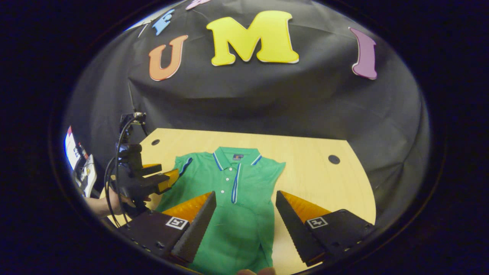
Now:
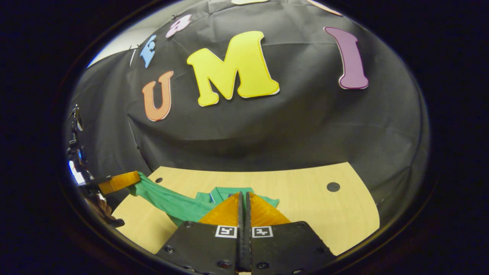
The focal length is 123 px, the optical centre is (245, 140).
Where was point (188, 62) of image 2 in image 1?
[207, 27]
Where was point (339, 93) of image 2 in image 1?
[350, 76]
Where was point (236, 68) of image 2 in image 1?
[259, 36]
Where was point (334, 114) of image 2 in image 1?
[342, 93]
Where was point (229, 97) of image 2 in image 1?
[246, 59]
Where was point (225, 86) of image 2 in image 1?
[244, 49]
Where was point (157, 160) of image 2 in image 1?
[153, 123]
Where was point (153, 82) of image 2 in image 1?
[163, 46]
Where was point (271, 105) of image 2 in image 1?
[287, 72]
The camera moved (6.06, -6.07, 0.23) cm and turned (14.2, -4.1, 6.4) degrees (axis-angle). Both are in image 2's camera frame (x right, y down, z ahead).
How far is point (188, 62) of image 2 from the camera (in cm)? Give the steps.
In image 1: (207, 27)
Lens distortion: too large to triangulate
Estimated depth ≈ 38.9 cm
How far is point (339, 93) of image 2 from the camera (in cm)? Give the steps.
In image 1: (350, 76)
Lens distortion: too large to triangulate
Estimated depth ≈ 28.7 cm
